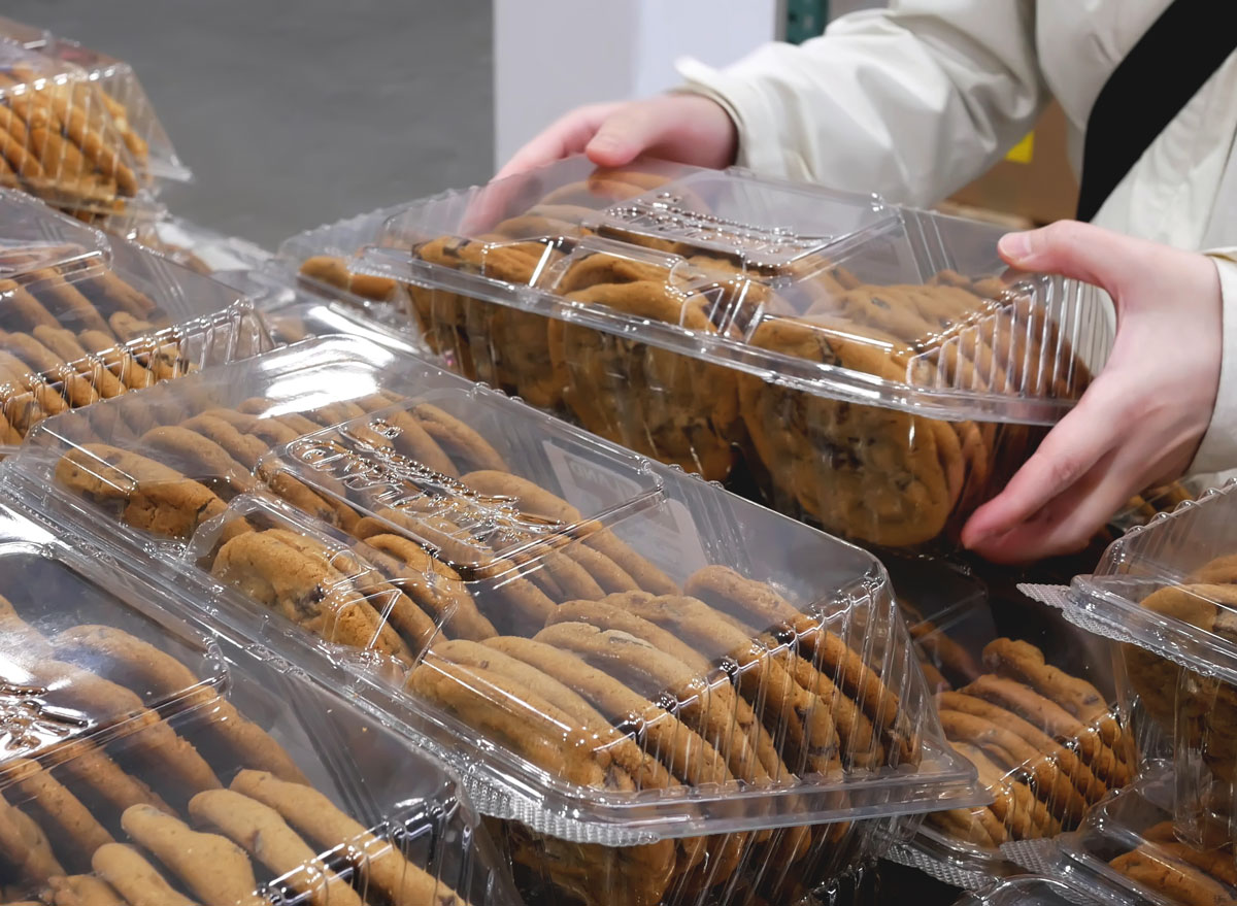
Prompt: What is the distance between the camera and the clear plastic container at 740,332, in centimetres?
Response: 74.4 centimetres.

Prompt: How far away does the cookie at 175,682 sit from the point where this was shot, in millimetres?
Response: 588 millimetres.

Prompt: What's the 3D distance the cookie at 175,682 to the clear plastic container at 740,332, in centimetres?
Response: 26.4 centimetres.

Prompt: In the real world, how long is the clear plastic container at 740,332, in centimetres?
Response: 31.1 centimetres.

